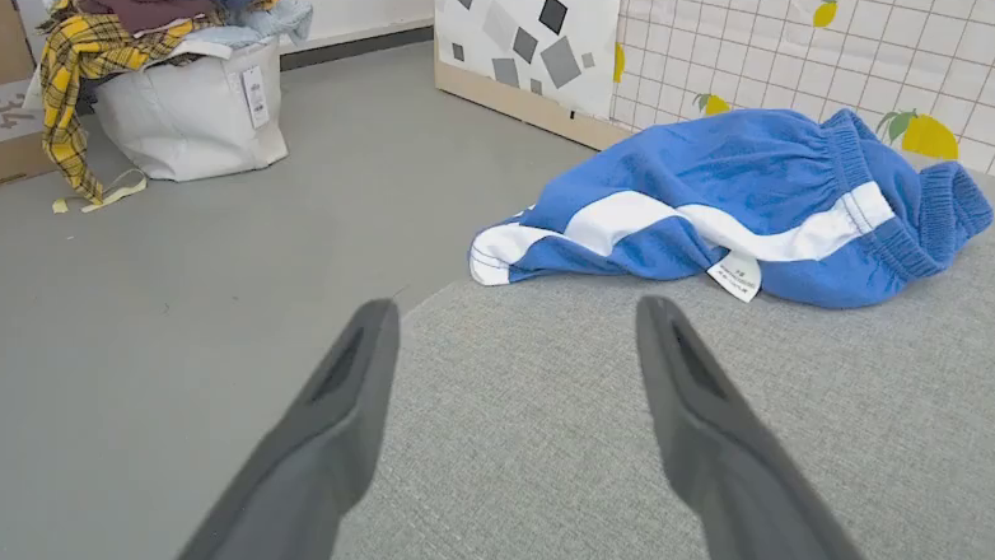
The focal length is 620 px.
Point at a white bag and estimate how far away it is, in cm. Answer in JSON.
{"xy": [174, 110], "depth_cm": 111.1}
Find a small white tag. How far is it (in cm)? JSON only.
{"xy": [734, 273], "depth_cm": 32.4}
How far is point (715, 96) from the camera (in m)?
1.091
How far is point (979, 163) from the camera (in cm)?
86.2
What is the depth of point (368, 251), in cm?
103.3
